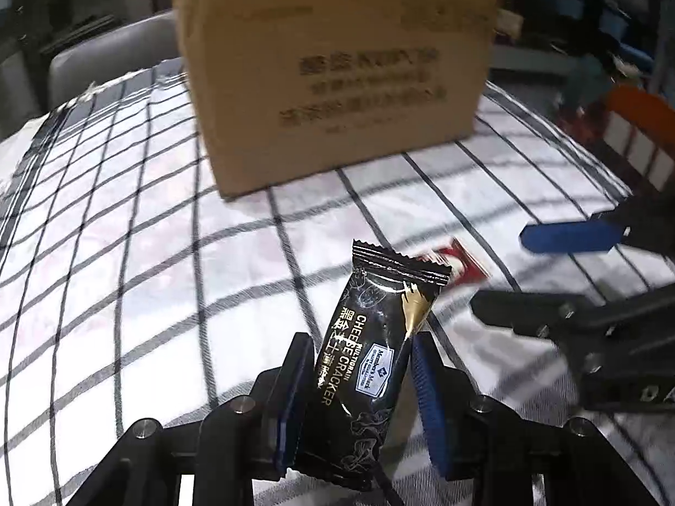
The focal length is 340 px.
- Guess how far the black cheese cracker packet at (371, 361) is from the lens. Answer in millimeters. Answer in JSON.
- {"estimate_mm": 115}
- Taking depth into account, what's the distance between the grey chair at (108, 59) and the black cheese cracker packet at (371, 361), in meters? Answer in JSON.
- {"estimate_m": 0.779}
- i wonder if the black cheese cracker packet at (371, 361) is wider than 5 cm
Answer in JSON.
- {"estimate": false}
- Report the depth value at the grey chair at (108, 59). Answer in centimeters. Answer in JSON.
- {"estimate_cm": 46.3}
